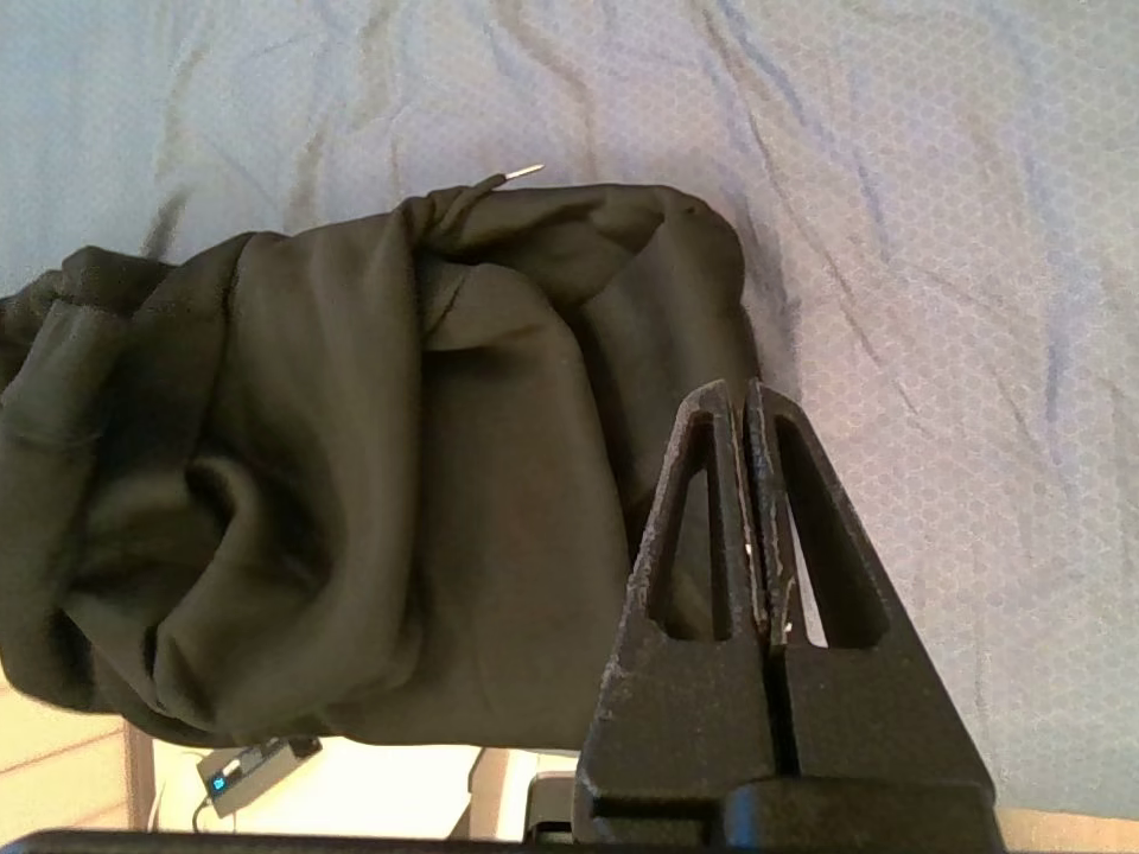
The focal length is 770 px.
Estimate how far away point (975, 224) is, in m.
0.334
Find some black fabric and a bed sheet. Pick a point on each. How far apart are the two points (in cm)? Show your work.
Black fabric: pixel (292, 446), depth ≈ 39.1 cm
Bed sheet: pixel (1073, 199), depth ≈ 32.1 cm
Difference across the image ≈ 38.0 cm
Depth difference = 39.1 − 32.1 = 7.0 cm
Total distance = √(difference across the image² + depth difference²) = √(38.0² + 7.0²) = 38.6 cm
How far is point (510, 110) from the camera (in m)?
0.410
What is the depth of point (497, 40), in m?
0.413
